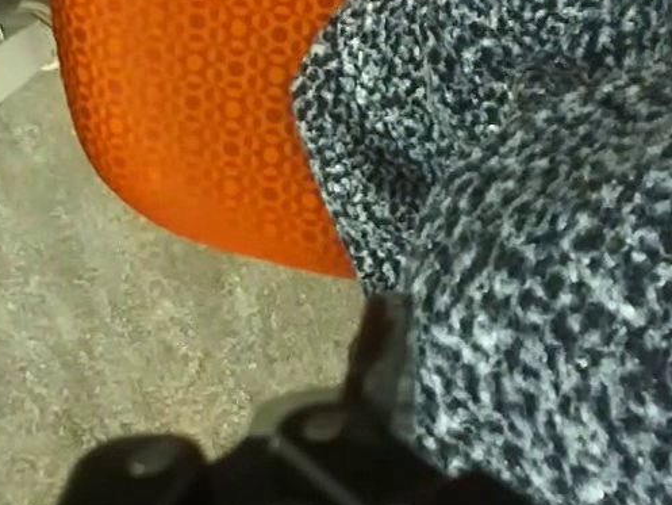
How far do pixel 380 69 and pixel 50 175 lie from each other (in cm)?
90.8

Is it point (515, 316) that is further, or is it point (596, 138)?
point (596, 138)

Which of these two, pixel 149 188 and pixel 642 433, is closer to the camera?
pixel 642 433

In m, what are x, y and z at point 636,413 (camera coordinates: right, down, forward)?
(0.081, 0.044, 0.263)

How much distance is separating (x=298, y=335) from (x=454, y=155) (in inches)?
36.66

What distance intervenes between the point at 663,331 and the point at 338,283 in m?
1.198

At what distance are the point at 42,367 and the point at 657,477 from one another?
4.756 feet

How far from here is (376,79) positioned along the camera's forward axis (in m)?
0.637

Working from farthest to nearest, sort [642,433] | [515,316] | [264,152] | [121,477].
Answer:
[264,152], [515,316], [642,433], [121,477]

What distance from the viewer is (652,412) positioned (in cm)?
26.0

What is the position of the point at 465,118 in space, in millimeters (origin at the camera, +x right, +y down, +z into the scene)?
(78, -80, 585)

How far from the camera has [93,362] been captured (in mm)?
1590

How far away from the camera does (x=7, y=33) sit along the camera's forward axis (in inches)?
47.63

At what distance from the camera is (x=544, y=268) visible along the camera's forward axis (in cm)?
28.7

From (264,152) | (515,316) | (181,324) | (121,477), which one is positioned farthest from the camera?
(181,324)

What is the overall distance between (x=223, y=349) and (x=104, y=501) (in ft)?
4.743

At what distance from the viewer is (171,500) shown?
106 millimetres

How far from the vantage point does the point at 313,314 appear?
1.484 metres

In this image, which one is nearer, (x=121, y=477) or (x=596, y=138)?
(x=121, y=477)

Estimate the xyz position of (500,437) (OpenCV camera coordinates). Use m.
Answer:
(0.050, 0.056, 0.301)

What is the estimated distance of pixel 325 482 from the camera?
0.109 metres

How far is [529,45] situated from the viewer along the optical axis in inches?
20.90

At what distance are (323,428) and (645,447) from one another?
17.3 cm
